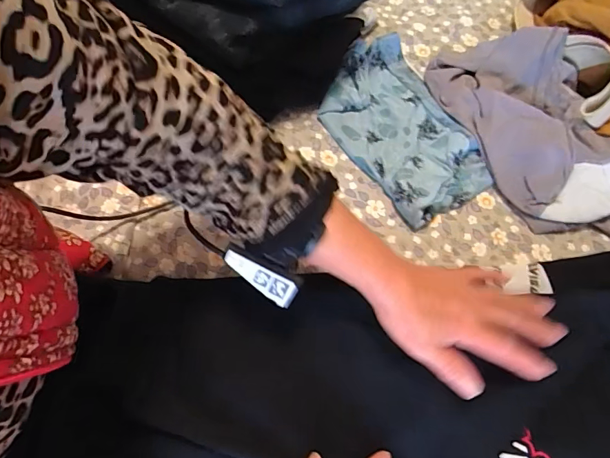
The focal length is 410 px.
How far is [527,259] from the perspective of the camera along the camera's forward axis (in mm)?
453

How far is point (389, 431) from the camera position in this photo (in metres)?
0.372

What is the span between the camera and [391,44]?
0.548 m

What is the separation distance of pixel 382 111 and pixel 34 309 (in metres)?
0.447

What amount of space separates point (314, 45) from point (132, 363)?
1.269 ft

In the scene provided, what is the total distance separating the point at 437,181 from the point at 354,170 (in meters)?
0.096

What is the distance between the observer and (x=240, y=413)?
0.378 m

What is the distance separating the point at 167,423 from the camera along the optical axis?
1.191 feet

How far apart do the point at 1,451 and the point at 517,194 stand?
0.511m

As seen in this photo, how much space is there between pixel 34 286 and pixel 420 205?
363 millimetres

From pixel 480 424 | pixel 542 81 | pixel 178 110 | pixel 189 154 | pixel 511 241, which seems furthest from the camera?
pixel 542 81

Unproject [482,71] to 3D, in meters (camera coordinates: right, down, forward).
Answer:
(0.231, -0.205, 0.533)

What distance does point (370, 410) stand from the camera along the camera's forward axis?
1.239ft

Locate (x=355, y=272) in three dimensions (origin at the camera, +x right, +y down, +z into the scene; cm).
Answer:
(4.1, 3.6, 33.7)

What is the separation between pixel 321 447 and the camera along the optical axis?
0.372 meters

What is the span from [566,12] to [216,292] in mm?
553

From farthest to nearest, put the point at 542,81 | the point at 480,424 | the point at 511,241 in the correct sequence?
the point at 542,81 > the point at 511,241 > the point at 480,424

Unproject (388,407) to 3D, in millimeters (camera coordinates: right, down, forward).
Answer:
(77, 164, 376)

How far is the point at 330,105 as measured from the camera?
515 mm

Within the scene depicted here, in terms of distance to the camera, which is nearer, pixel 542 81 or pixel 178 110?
pixel 178 110

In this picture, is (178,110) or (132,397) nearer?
(178,110)

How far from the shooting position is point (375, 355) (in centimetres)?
38.4

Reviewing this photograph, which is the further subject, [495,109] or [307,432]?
[495,109]
